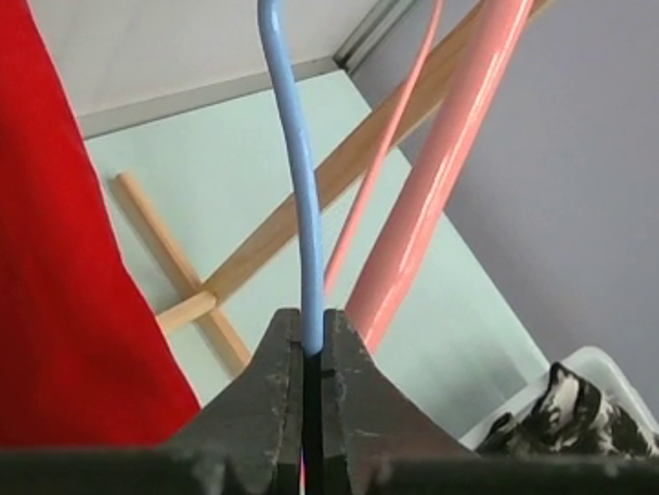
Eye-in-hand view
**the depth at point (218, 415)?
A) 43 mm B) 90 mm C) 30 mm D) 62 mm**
B

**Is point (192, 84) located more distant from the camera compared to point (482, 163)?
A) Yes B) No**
B

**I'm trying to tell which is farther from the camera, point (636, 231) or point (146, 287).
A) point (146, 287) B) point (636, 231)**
B

